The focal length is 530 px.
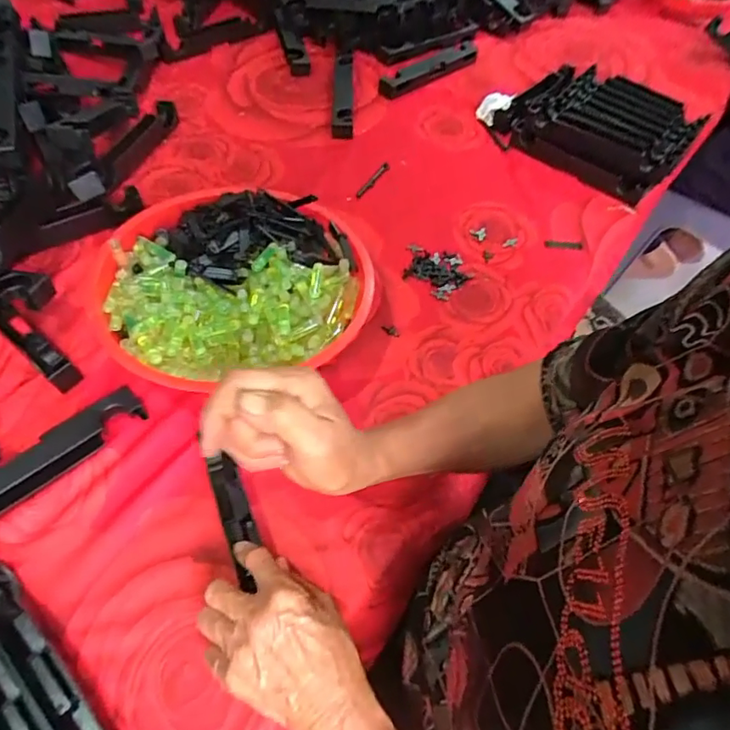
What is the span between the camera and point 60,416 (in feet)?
1.56

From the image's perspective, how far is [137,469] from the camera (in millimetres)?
450

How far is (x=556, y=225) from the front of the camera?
0.68m

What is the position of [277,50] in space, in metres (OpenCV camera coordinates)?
(-0.143, -0.519, 0.874)

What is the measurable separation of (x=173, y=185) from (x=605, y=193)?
22.48 inches

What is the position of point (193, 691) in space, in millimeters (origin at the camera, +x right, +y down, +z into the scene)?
(-117, 222, 361)

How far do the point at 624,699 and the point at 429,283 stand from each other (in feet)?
1.52

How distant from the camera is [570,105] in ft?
2.57

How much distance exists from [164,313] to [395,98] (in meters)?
0.55

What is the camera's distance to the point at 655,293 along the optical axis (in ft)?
4.30

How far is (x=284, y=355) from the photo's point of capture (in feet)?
1.51

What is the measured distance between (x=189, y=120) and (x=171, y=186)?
0.485 feet

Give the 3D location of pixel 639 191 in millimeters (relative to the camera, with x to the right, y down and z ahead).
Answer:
(359, -227, 693)

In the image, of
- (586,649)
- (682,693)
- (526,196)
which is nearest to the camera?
(682,693)

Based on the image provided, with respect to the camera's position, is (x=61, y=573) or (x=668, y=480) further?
(x=61, y=573)

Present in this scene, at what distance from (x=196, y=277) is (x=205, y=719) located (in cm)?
34.5

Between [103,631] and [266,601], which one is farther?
[103,631]

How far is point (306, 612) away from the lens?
334 mm

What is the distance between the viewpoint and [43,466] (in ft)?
1.41

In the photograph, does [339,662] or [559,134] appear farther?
[559,134]

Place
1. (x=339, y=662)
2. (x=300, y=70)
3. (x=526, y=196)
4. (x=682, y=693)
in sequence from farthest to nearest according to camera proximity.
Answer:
(x=300, y=70), (x=526, y=196), (x=339, y=662), (x=682, y=693)

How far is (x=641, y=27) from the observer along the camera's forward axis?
956mm

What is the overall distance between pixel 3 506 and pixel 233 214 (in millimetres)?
320
